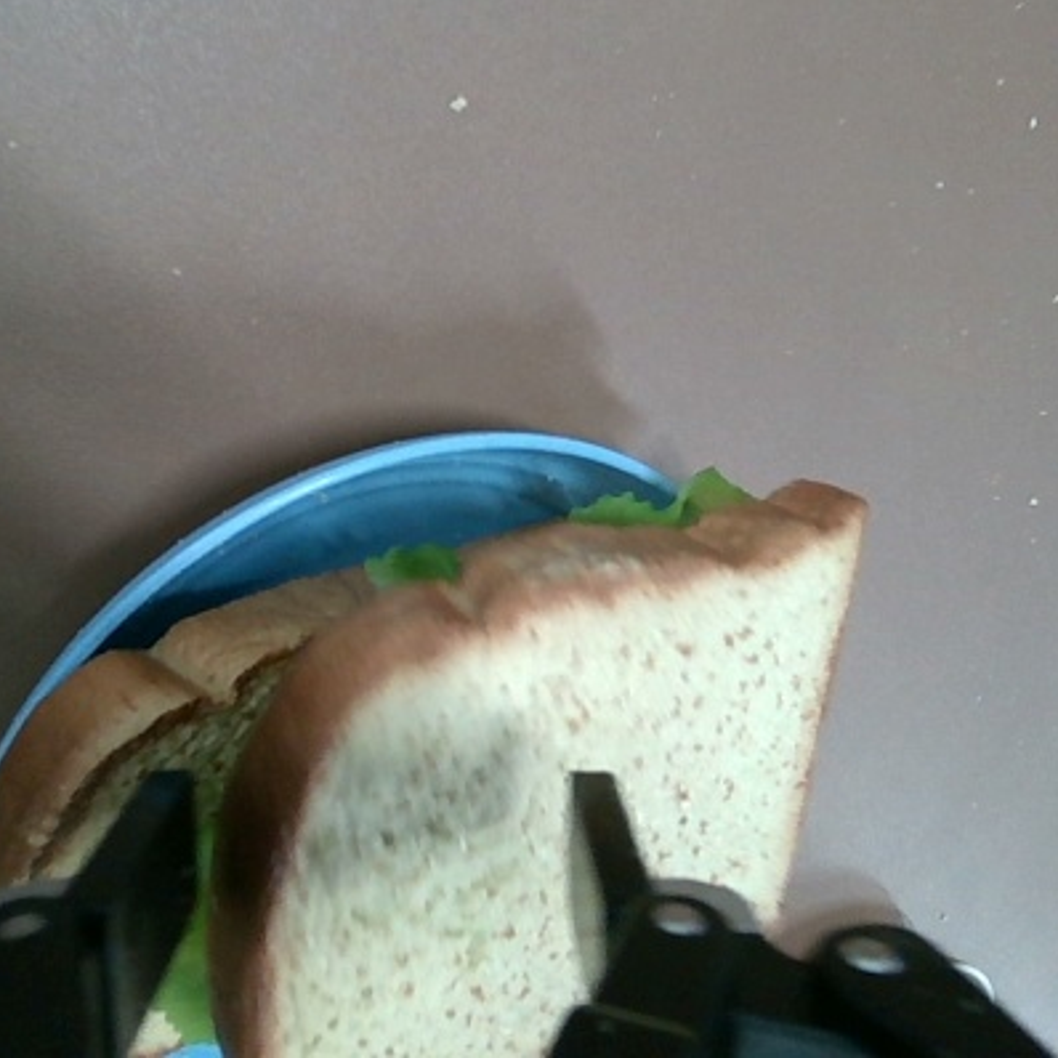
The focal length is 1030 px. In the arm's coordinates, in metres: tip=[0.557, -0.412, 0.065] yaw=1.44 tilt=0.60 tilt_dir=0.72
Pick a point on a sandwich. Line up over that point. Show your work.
Sandwich: at (378, 724)
Spot straight below the gripper: (380, 821)
Gap right in the picture ≈ -0.003 m
Gap up in the picture ≈ 0.029 m
Picture right, in the arm's axes = (cos(yaw), sin(yaw)) = (cos(1.44), sin(1.44)) = (0.130, 0.991)
Picture up, in the arm's axes = (-sin(yaw), cos(yaw)) = (-0.991, 0.130)
Move = gap right × picture right + gap up × picture up = -0.003 × (0.130, 0.991) + 0.029 × (-0.991, 0.130) = (-0.029, 0.001) m
Goal = tip + move = (0.557, -0.412) + (-0.029, 0.001) = (0.528, -0.411) m
Length of the move = √((-0.029)² + 0.001²) = 0.029 m
Lined up before moving (within 0.02 m)? 0.029 ≥ 0.02, so no
